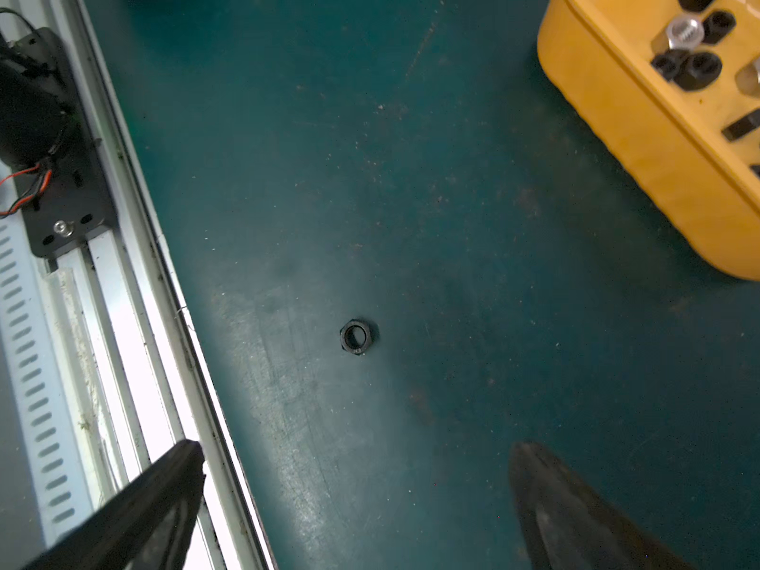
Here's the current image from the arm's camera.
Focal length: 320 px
How much should the hand move in the plane normal to the approach direction to point right at the silver nut located at (684,32)? (in cm) Answer: right 23.7 and up 13.3
How far does the hand have to reach forward to get level with the silver nut located at (684,32)? (in cm) Leave out the unit. Answer: 21.8
In the tool frame, where vertically is the black nut located at (703,66) compared with the gripper's line of pointing? (in cm) Answer: up 11.3
